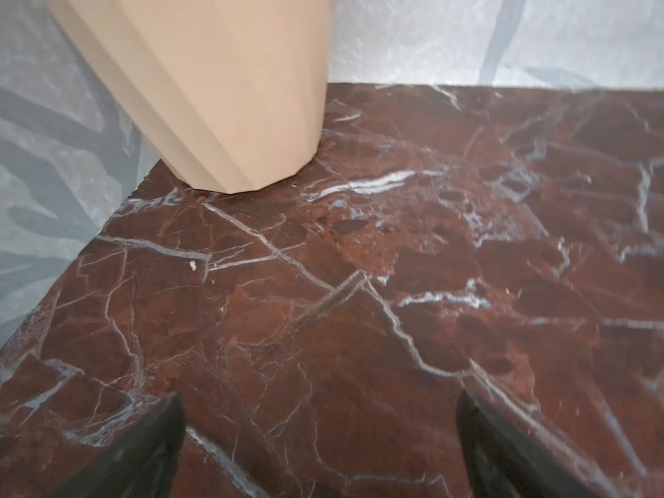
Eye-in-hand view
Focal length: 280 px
Tell me how far into the scene point column 548, row 74 sits, measured from the camera. I need it in centimeters.
Answer:
roughly 36.2 cm
The peach flower pot at pixel column 225, row 86 and point column 357, row 143: which of them is farther from the lens?
Answer:
point column 357, row 143
Estimate how far point column 188, row 376 lies from the peach flower pot at pixel column 225, row 86 in the physical scene. I need it in centimeters.
Answer:
roughly 16.2 cm
Camera-to-point column 383, row 320 range (centimeters)?
Answer:
roughly 17.5 cm
Estimate depth: point column 234, row 399. I need it in centimeters.
Answer:
roughly 15.0 cm
how far away is point column 548, row 74 from point column 234, row 399
I need it in centimeters.
Answer:
roughly 47.9 cm
